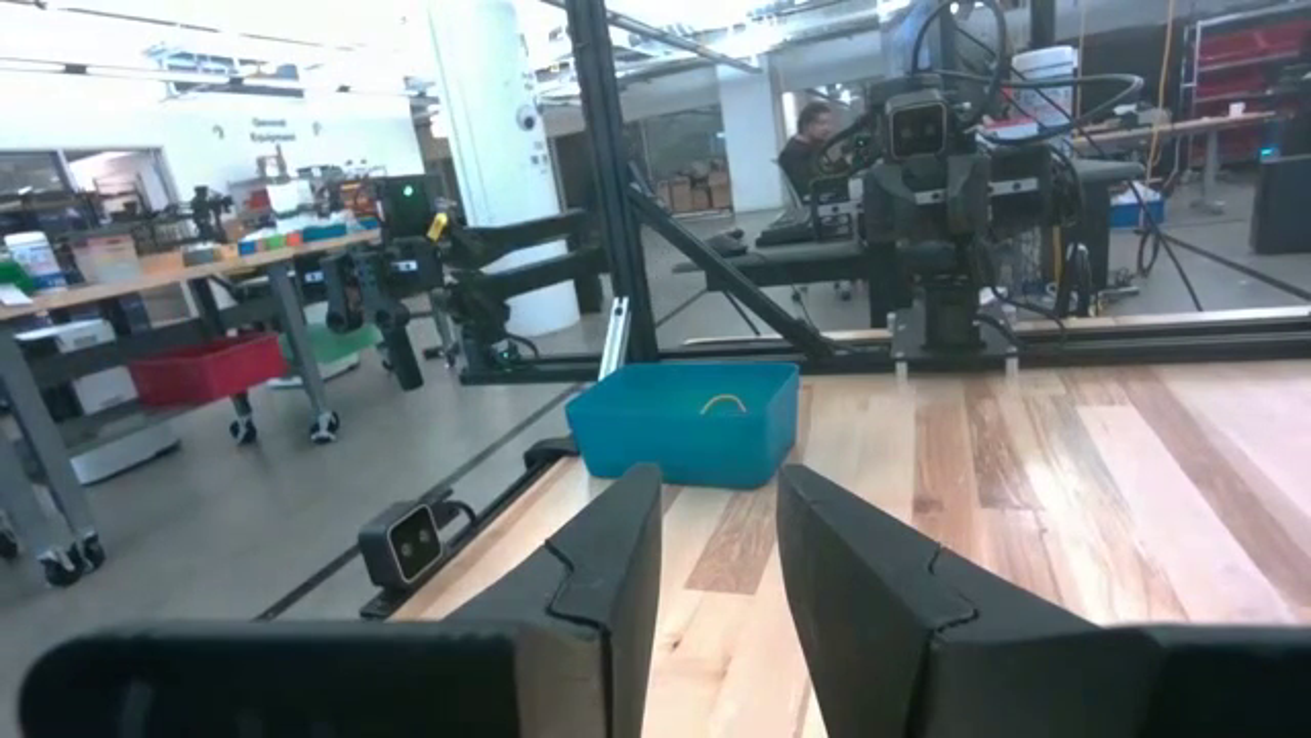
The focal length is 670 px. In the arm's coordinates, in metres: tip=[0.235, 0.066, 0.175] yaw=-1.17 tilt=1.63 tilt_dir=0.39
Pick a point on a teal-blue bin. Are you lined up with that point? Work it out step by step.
Teal-blue bin: at (644, 419)
Where the gripper would land if lowered straight down: below the image
Gap right in the image ≈ -0.039 m
Gap up in the image ≈ 0.400 m
Image right, in the arm's axes = (cos(yaw), sin(yaw)) = (cos(-1.17), sin(-1.17)) = (0.390, -0.921)
Image up, in the arm's axes = (-sin(yaw), cos(yaw)) = (0.921, 0.390)
Move = gap right × image right + gap up × image up = -0.039 × (0.390, -0.921) + 0.400 × (0.921, 0.390) = (0.353, 0.192) m
Target = tip + move = (0.235, 0.066) + (0.353, 0.192) = (0.588, 0.258) m
Distance to move = √(0.353² + 0.192²) = 0.402 m
Lined up (within 0.02 m)? 0.402 ≥ 0.02, so no
